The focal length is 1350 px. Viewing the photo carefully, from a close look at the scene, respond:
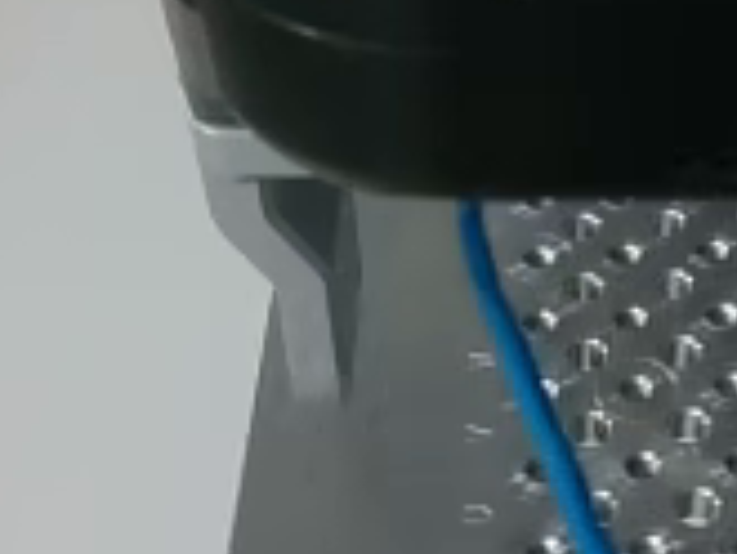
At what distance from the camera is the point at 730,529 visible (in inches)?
10.06

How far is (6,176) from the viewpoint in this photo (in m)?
0.387

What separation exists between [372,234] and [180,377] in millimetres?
56

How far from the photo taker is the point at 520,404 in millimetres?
279

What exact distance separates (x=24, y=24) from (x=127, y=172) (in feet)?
0.321

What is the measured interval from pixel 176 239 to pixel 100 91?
8.0cm

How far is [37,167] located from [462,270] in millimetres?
139

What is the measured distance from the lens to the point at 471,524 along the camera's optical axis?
0.265 m

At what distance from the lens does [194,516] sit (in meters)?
0.290

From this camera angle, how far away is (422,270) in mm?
315

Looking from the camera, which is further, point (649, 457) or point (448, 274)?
point (448, 274)

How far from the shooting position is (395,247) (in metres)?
0.322

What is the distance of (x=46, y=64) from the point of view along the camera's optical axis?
1.410 feet

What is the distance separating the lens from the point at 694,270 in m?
0.303

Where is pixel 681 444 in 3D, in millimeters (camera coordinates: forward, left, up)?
(270, -63, -34)

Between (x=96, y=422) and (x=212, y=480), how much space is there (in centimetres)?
3.5

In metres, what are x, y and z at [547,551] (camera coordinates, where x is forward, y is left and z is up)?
(0.261, -0.035, -0.053)

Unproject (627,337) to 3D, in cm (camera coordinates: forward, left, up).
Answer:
(29.2, -5.6, -1.3)

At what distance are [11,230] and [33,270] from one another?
20mm
